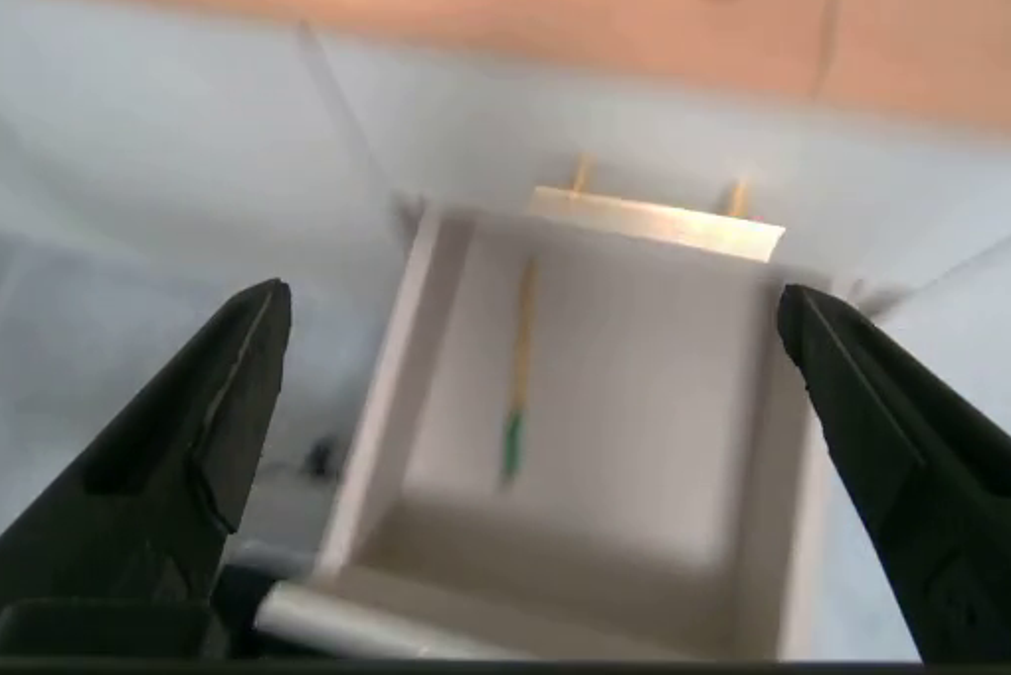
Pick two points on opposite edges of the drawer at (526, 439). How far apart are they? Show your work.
Real size ~ 35.6 cm
Edge pixels: (366, 408), (818, 498)
Size in the image = sqrt((818 - 366)**2 + (498 - 408)**2) = 461 px
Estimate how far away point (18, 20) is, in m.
0.327
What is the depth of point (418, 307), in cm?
58.3
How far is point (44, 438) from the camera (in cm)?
105.5
